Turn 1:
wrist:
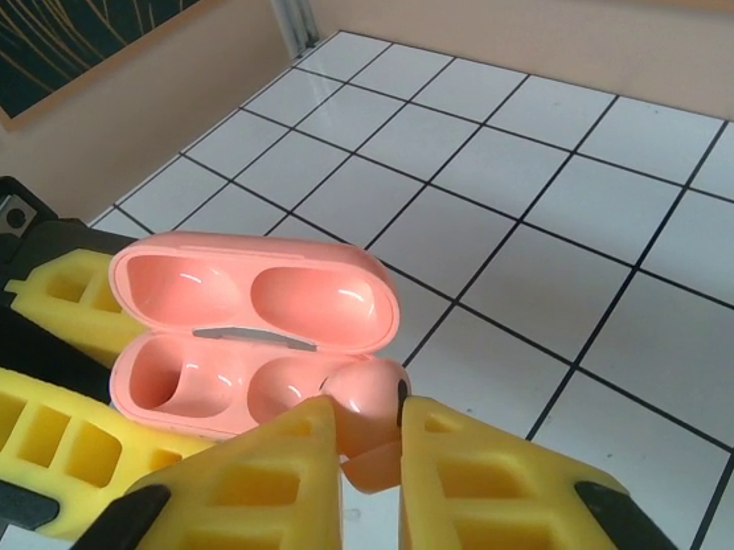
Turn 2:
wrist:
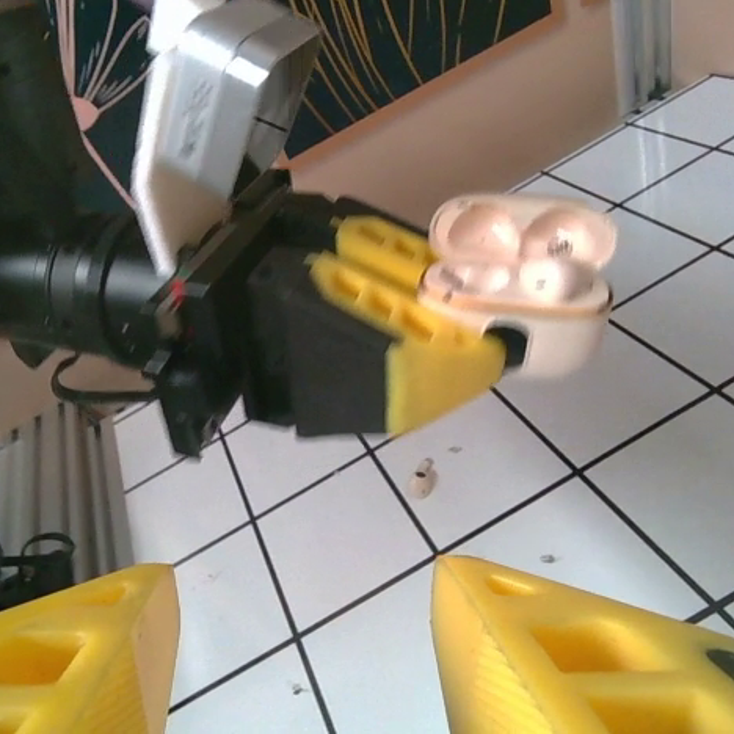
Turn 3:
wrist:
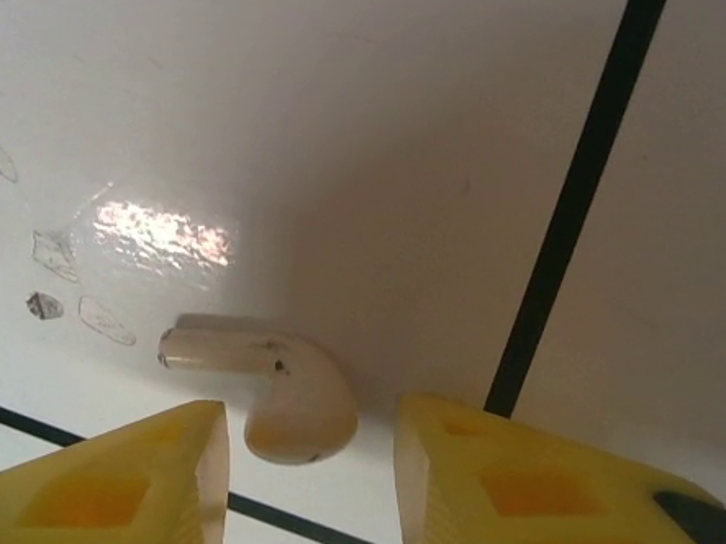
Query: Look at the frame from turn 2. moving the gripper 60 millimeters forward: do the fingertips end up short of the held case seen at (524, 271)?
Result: Yes
